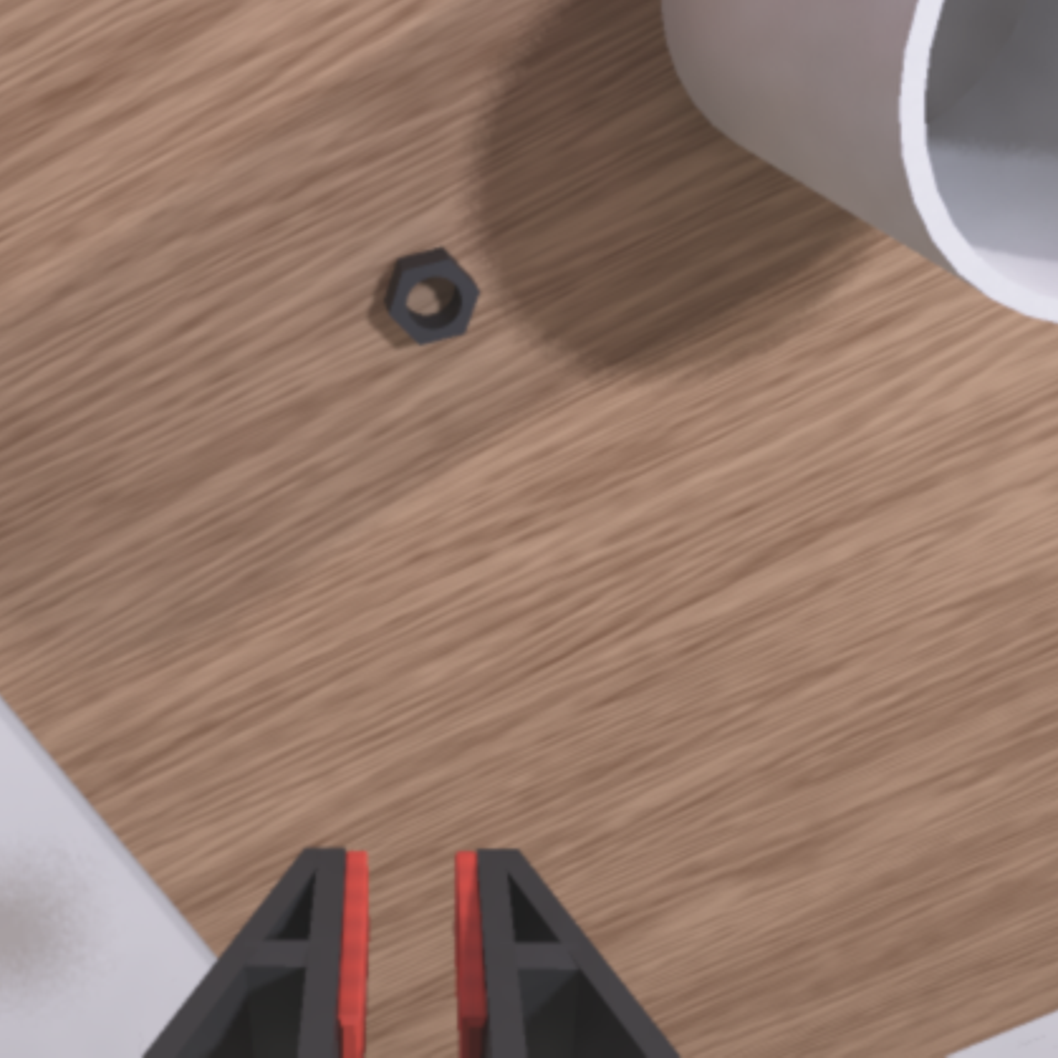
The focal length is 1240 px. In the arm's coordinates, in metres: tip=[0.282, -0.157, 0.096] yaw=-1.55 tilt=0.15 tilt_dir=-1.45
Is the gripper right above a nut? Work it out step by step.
Nut: at (443, 319)
Spot straight below the gripper: (298, 301)
Gap right in the image ≈ 0.029 m
Gap up in the image ≈ -0.004 m
Image right, in the arm's axes = (cos(yaw), sin(yaw)) = (cos(-1.55), sin(-1.55)) = (0.021, -1.000)
Image up, in the arm's axes = (-sin(yaw), cos(yaw)) = (1.000, 0.021)
Move = gap right · image right + gap up · image up = 0.029 · (0.021, -1.000) + (-0.004) · (1.000, 0.021) = (-0.003, -0.029) m
Target = tip + move = (0.282, -0.157) + (-0.003, -0.029) = (0.279, -0.186) m
Distance to move = √((-0.003)² + (-0.029)²) = 0.029 m
Lined up (within 0.02 m)? 0.029 ≥ 0.02, so no
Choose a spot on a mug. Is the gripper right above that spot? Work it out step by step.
Mug: at (1013, 69)
Spot straight below the gripper: (298, 301)
Gap right in the image ≈ 0.136 m
Gap up in the image ≈ 0.041 m
Image right, in the arm's axes = (cos(yaw), sin(yaw)) = (cos(-1.55), sin(-1.55)) = (0.021, -1.000)
Image up, in the arm's axes = (-sin(yaw), cos(yaw)) = (1.000, 0.021)
Move = gap right · image right + gap up · image up = 0.136 · (0.021, -1.000) + 0.041 · (1.000, 0.021) = (0.044, -0.135) m
Target = tip + move = (0.282, -0.157) + (0.044, -0.135) = (0.326, -0.292) m
Distance to move = √(0.044² + (-0.135)²) = 0.142 m
Lined up (within 0.02 m)? 0.142 ≥ 0.02, so no
